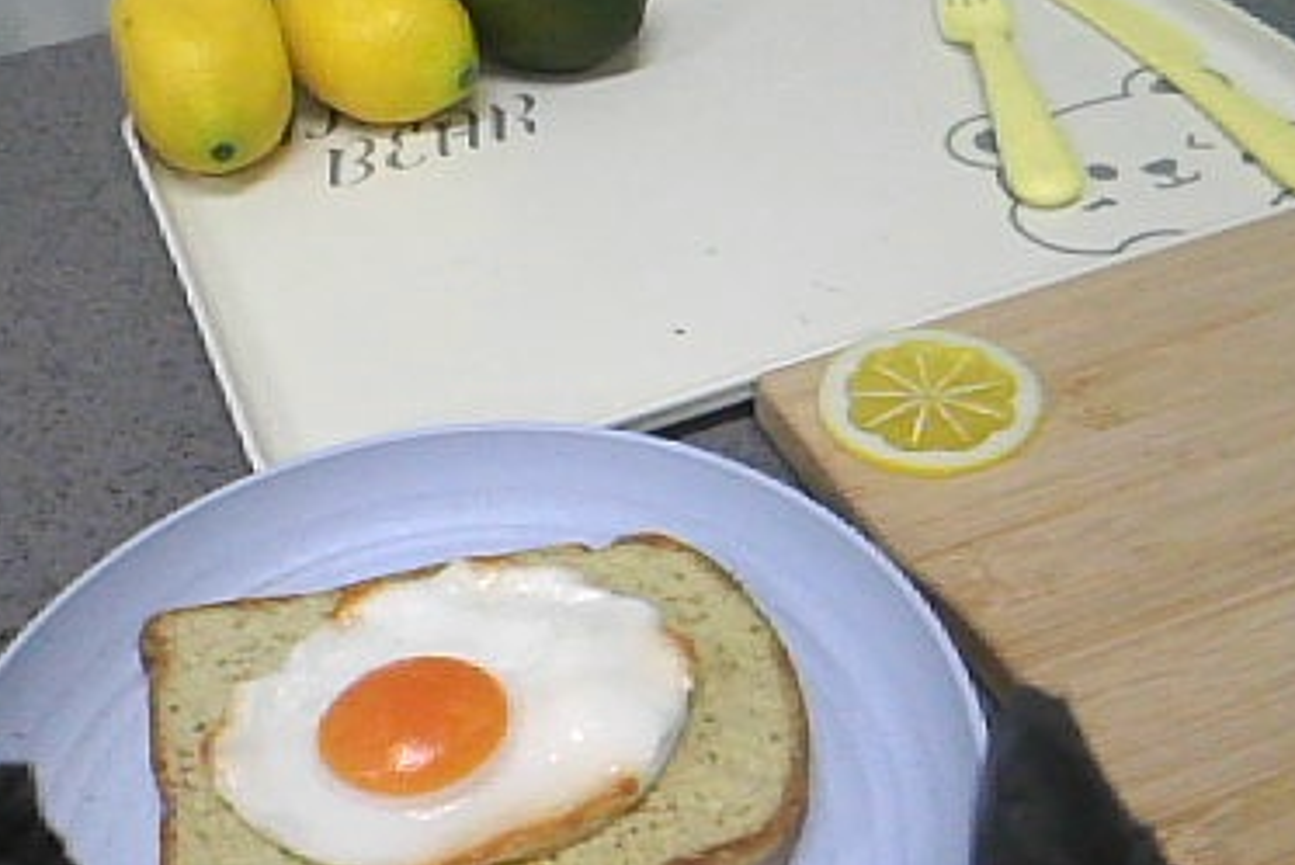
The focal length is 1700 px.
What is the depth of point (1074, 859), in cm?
9.7
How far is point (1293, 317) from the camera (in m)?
0.46
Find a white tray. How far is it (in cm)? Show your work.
Location: (605, 248)
Endpoints: (203, 333), (1237, 10)
Span in pixels = sqrt((1237 - 203)^2 + (333 - 10)^2) = 1083 px
Physical span ≈ 37.7 cm
Depth = focal length * physical span / span in pixels = 1700 * 37.7 / 1083 = 59.2 cm
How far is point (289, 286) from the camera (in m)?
0.55
